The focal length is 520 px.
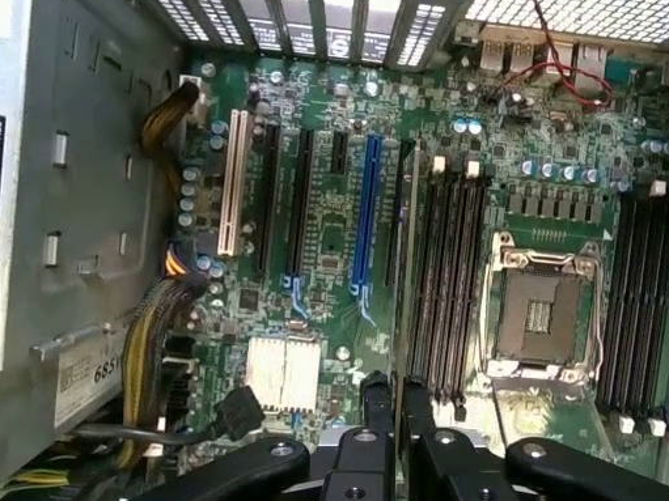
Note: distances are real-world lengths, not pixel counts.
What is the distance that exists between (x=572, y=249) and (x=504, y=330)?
0.067 meters

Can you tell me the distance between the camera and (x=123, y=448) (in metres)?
0.251

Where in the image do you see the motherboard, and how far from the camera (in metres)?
(327, 230), 0.320 metres

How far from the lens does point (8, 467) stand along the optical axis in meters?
0.190

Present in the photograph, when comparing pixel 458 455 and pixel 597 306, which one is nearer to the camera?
pixel 458 455

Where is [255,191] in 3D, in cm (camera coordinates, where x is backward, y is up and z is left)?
(-31.9, 3.6, 4.8)

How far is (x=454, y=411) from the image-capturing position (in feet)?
1.036

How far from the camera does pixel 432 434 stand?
114mm

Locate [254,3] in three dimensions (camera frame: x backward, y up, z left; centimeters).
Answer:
(-24.3, 11.7, 3.8)

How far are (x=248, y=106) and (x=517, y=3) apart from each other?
0.531 ft

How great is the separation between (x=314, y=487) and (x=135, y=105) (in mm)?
223

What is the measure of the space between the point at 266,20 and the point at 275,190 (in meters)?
0.095

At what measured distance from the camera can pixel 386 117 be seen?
1.041 feet

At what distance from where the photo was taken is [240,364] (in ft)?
1.064

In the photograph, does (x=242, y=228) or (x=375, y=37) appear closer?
(x=375, y=37)

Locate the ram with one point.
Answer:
[402, 284]

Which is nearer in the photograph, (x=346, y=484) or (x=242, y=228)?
(x=346, y=484)

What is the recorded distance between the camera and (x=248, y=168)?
318 millimetres

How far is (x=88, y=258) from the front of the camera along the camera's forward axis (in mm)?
228
